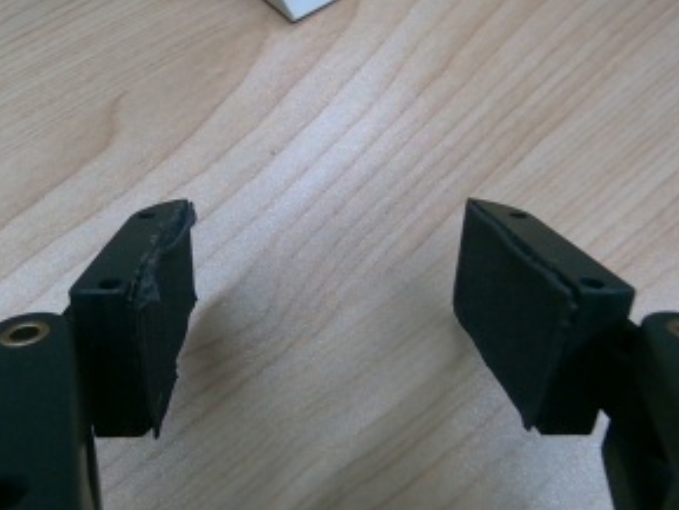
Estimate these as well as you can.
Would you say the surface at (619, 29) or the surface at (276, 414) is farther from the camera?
The surface at (619, 29)
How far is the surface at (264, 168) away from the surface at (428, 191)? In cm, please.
4.1 cm
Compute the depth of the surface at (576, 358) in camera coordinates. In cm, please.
7.4 cm
